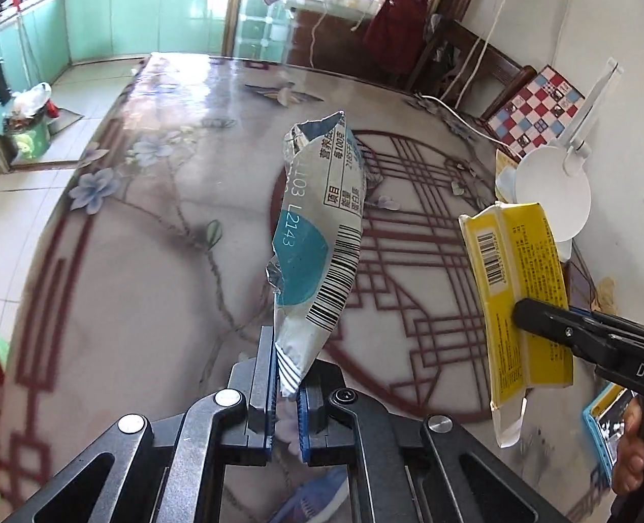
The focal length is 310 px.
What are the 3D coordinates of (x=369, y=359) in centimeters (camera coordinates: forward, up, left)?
(25.7, -8.4, -4.2)

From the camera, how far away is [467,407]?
0.843 feet

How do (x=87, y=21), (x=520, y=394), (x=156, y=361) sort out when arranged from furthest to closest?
1. (x=87, y=21)
2. (x=156, y=361)
3. (x=520, y=394)

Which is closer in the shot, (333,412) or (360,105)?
(333,412)

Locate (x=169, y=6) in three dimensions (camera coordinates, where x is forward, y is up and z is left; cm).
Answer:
(152.0, 189.8, 105.7)

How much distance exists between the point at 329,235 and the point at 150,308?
0.197 meters

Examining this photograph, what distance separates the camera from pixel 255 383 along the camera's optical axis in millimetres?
82

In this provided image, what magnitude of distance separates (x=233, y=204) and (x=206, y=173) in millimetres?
55

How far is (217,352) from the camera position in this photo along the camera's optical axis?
223 millimetres

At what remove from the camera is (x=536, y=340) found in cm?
15.8

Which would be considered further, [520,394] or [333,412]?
[520,394]

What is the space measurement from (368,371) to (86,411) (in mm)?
229

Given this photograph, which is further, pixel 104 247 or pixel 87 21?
pixel 87 21

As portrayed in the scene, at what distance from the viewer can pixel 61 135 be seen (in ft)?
3.863

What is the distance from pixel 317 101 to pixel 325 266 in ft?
1.523

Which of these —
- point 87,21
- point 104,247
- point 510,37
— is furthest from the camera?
point 87,21

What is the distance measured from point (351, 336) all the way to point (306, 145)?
0.204m

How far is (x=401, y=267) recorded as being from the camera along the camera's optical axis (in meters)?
0.323

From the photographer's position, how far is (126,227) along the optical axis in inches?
9.91

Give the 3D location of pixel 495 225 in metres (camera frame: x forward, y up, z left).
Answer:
(0.159, 0.019, -0.100)

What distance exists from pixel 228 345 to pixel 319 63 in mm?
1080

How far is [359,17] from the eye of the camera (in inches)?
33.14

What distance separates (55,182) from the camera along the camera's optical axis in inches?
40.47
